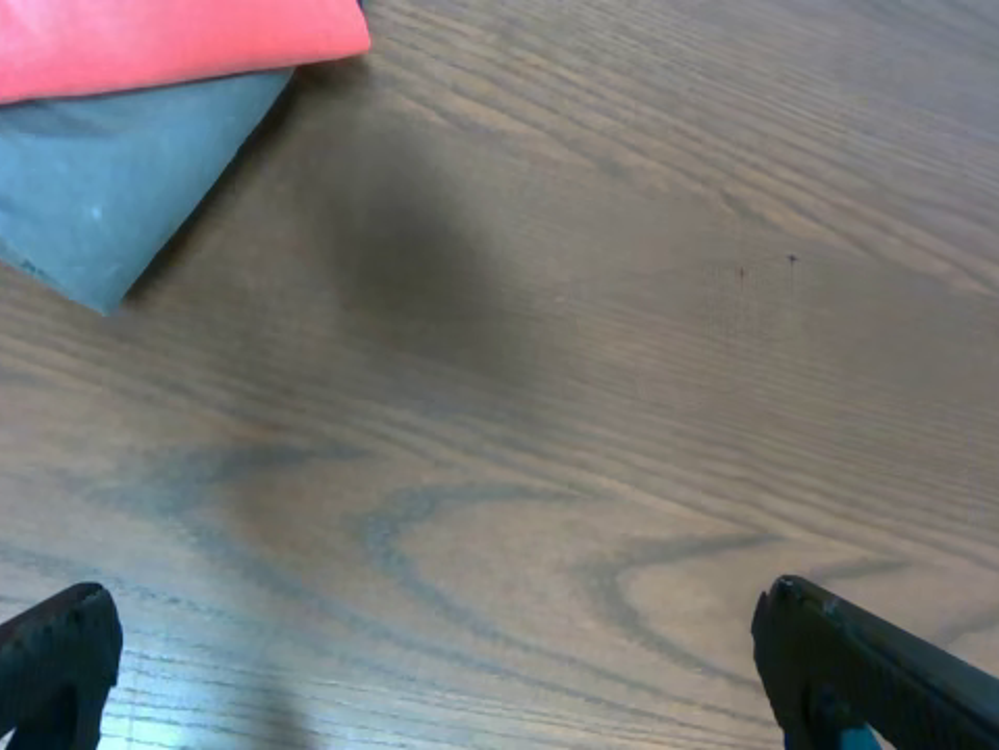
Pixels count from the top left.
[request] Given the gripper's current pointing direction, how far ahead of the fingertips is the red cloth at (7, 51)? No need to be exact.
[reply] 16 centimetres.
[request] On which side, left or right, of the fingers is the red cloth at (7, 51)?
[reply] Left.
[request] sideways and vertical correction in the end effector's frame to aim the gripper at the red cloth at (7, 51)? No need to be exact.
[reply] Left 14 centimetres; up 7 centimetres.
